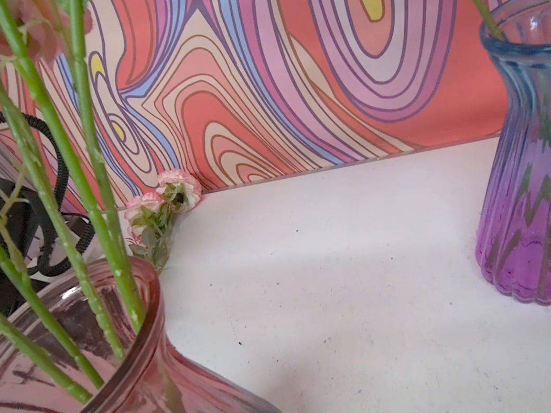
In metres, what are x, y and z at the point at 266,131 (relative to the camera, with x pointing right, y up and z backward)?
(-0.011, 0.117, -0.623)

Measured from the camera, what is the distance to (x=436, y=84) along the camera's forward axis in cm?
50.4

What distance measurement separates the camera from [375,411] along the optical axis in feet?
0.924

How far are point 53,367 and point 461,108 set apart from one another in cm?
55.3

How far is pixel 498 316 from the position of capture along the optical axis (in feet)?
0.970

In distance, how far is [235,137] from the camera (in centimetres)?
64.7

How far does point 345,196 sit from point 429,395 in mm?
298

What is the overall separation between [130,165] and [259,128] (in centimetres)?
28.6

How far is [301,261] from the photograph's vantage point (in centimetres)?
45.2

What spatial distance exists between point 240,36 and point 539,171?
0.443 meters

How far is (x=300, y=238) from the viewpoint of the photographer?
1.602 feet

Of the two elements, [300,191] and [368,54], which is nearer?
[368,54]

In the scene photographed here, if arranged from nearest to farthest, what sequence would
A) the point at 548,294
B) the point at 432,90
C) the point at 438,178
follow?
the point at 548,294 < the point at 438,178 < the point at 432,90

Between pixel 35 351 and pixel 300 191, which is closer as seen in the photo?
pixel 35 351

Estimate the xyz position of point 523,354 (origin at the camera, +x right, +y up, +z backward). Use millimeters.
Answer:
(211, -117, -264)

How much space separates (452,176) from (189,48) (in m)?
0.426

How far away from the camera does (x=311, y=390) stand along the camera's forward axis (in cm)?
32.0

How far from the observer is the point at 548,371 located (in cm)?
24.7

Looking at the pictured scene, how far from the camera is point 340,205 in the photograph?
19.92 inches

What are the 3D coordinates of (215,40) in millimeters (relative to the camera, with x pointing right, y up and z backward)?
(-83, 227, -561)

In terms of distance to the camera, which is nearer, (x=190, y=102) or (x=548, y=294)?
(x=548, y=294)

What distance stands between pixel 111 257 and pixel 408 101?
1.594ft

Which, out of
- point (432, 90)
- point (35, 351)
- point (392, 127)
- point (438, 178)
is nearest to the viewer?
point (35, 351)
